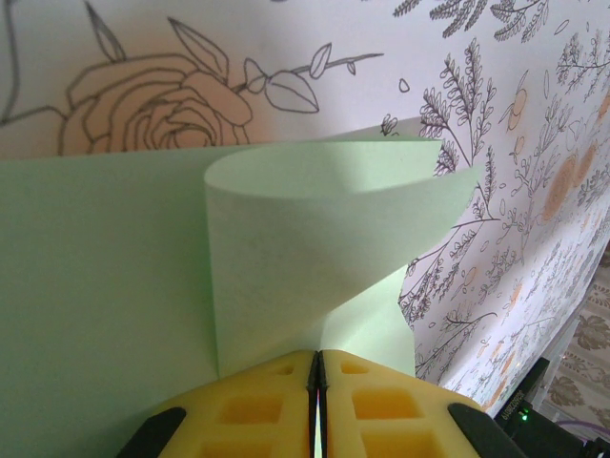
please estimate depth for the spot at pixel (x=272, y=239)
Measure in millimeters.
64 mm
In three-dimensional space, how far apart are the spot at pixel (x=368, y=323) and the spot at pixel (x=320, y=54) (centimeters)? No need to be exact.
7 cm
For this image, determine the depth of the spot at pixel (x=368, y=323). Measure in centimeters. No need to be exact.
10 cm
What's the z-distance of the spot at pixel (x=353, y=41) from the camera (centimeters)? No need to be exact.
7 cm
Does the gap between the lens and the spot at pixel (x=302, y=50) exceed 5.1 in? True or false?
false
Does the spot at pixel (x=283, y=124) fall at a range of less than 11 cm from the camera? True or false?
true
